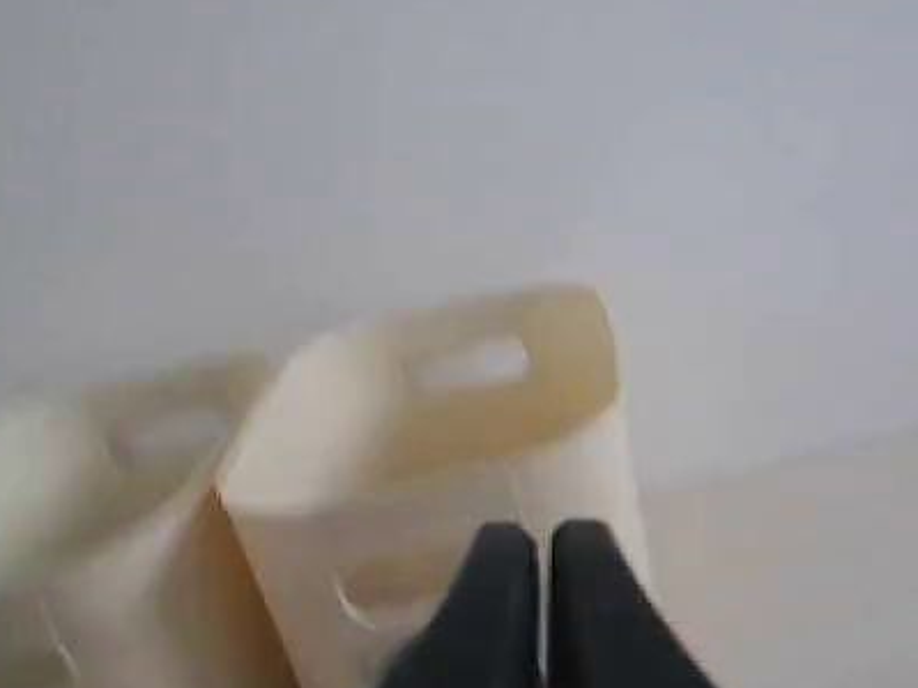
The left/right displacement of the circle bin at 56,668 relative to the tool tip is 19.6 cm left.
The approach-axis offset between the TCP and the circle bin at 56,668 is 27.7 cm.
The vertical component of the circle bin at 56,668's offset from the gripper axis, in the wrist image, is 22.7 cm down.
